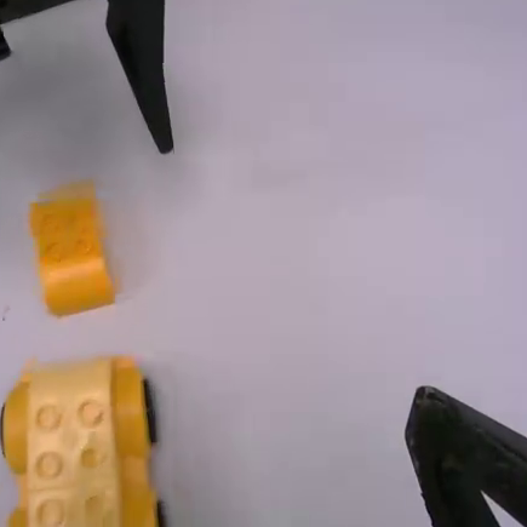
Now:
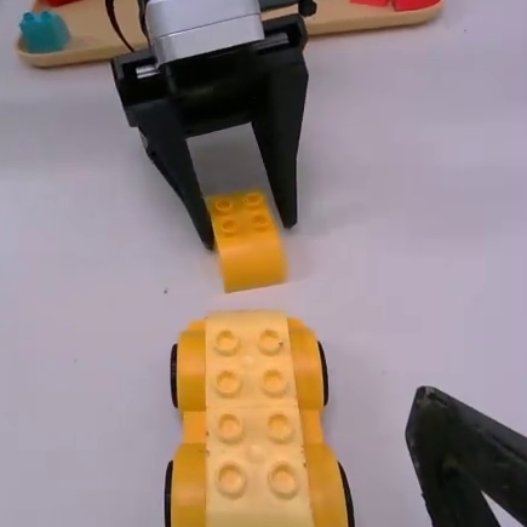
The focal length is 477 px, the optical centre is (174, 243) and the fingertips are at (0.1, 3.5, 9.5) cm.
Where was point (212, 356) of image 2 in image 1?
[34, 432]
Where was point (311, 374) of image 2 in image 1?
[135, 421]
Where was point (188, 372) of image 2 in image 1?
[15, 435]
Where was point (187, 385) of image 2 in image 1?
[14, 450]
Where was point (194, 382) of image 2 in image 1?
[21, 445]
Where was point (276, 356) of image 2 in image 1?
[96, 426]
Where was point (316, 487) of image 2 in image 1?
out of view
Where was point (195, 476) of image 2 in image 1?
out of view
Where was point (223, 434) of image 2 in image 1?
[43, 521]
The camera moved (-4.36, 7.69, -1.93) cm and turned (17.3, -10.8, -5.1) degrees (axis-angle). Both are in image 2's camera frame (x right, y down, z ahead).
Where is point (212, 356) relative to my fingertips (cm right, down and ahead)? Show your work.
Same point in image 1: (34, 432)
Lens distortion: small
With the camera's turn undone = (34, 432) rotated by (-17.3, 10.8, 5.1) degrees = (86, 602)
Parallax in y = 602 - 356 = 246 px
Pixels from centre = 602 - 243 = 359 px
Depth = (focal length * move down - pixels from centre * move ahead) / parallax = (477 * 7.69 - 359 * (-1.93)) / 246 = (3668.13 - (-692.87)) / 246 = 4361 / 246 = 17.7 cm
Right of the camera = (x - centre x) * depth / focal length = (212 - 174) * 17.7 / 477 = 1.4 cm
Down from the camera = (y - centre y) * depth / focal length = (356 - 243) * 17.7 / 477 = 4.2 cm
Offset = (right, down, depth) - fingertips = (1.4, 4.2, 17.7) - (0.1, 3.5, 9.5) = (1.3, 0.7, 8.2) cm
Is that point where the fingertips would close? no
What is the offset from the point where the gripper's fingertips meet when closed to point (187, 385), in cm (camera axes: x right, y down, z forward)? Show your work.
Same point in image 1: (14, 450)
Lens distortion: small
With the camera's turn undone = (14, 450) rotated by (-17.3, 10.8, 5.1) degrees = (62, 621)
Parallax in y = 621 - 385 = 236 px
Pixels from centre = 621 - 243 = 378 px
Depth = (focal length * move down - pixels from centre * move ahead) / parallax = (477 * 7.69 - 378 * (-1.93)) / 236 = (3668.13 - (-729.54)) / 236 = 4397.67 / 236 = 18.6 cm
Right of the camera = (x - centre x) * depth / focal length = (187 - 174) * 18.6 / 477 = 0.5 cm
Down from the camera = (y - centre y) * depth / focal length = (385 - 243) * 18.6 / 477 = 5.5 cm
Offset = (right, down, depth) - fingertips = (0.5, 5.5, 18.6) - (0.1, 3.5, 9.5) = (0.4, 2.0, 9.1) cm
Is that point where the fingertips would close? no
